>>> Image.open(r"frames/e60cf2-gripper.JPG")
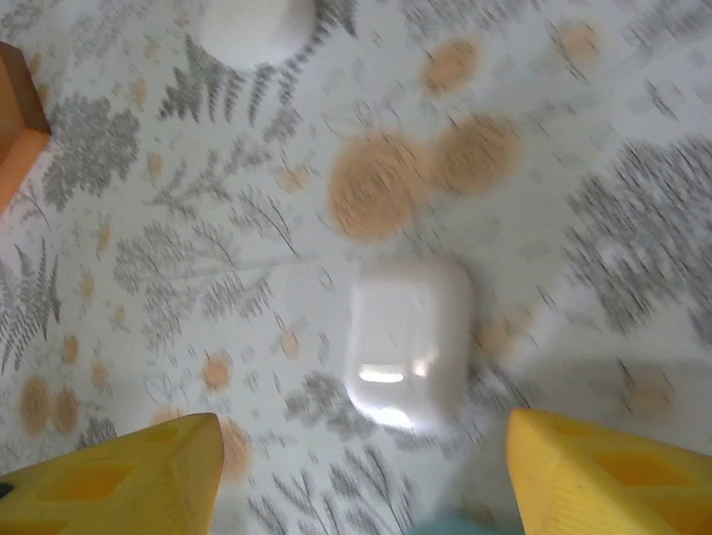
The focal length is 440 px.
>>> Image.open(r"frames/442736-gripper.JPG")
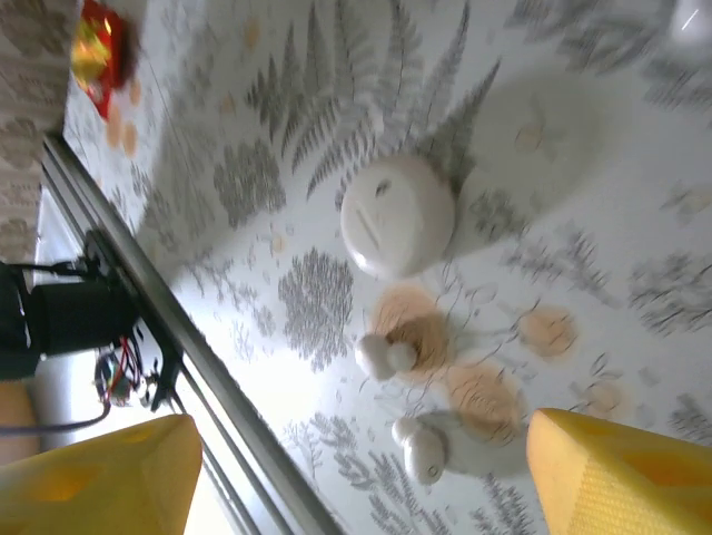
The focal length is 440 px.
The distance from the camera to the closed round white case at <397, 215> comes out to 0.16 m.
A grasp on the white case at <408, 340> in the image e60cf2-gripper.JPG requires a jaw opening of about 0.04 m.
